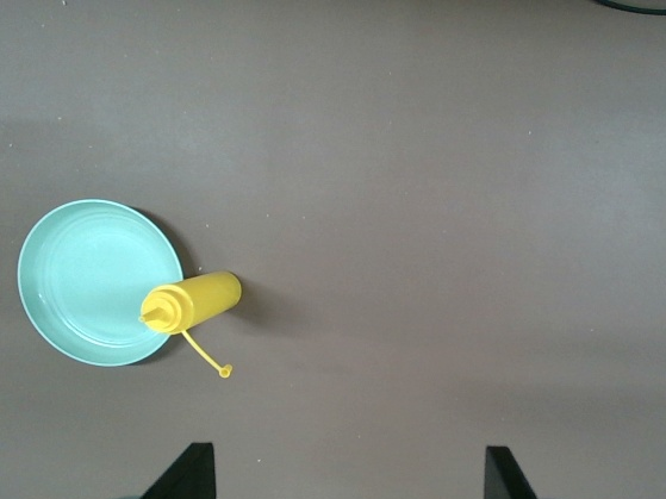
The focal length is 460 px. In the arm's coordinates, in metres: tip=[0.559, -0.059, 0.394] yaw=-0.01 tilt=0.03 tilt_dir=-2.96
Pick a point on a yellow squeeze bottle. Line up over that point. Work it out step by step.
Yellow squeeze bottle: at (173, 309)
Where the gripper would land: (383, 297)
Offset right in the image ≈ -0.179 m
Offset up in the image ≈ 0.013 m, after correcting for the viewing angle (in raw pixels, the point is below the landing spot)
Image right, in the arm's axes = (cos(yaw), sin(yaw)) = (cos(-0.01), sin(-0.01)) = (1.000, -0.010)
Image up, in the arm's axes = (-sin(yaw), cos(yaw)) = (0.010, 1.000)
Move = offset right × image right + offset up × image up = -0.179 × (1.000, -0.010) + 0.013 × (0.010, 1.000) = (-0.179, 0.015) m
New position = tip + move = (0.559, -0.059) + (-0.179, 0.015) = (0.380, -0.044) m
Length of the move = √((-0.179)² + 0.015²) = 0.180 m
Lined up to begin with (within 0.02 m)? 0.180 ≥ 0.02, so no
